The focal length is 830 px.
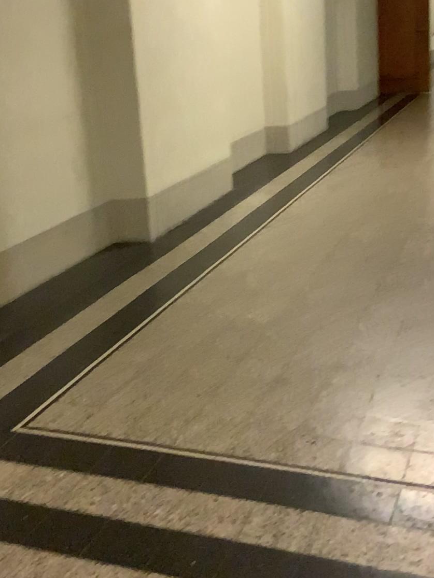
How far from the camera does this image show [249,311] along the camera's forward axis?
167 inches

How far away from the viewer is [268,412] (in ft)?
10.5

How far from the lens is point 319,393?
3321 mm

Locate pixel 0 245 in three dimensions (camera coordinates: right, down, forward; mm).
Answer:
(-1203, -241, 4576)

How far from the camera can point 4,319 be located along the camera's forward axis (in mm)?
4348

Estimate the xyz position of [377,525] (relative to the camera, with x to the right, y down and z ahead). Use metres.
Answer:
(0.47, 0.68, 2.48)

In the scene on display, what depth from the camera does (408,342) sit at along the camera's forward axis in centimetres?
375

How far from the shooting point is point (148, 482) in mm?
2787

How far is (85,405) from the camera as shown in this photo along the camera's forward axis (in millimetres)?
3337

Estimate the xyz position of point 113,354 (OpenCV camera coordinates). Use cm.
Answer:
(-47, 30, 381)

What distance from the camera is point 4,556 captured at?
2.45 metres

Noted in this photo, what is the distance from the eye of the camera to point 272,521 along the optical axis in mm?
2530
